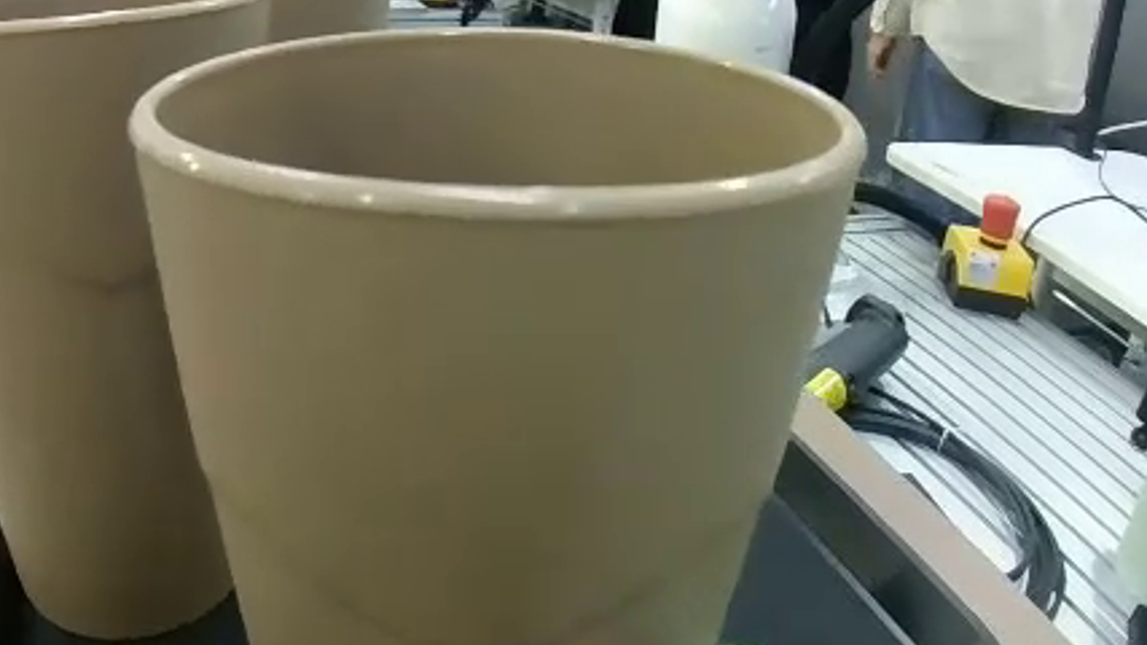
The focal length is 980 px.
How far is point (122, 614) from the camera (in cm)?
23.5
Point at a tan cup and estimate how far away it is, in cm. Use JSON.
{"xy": [490, 342], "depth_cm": 8.1}
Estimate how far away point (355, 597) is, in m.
0.103
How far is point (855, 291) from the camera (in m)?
0.784
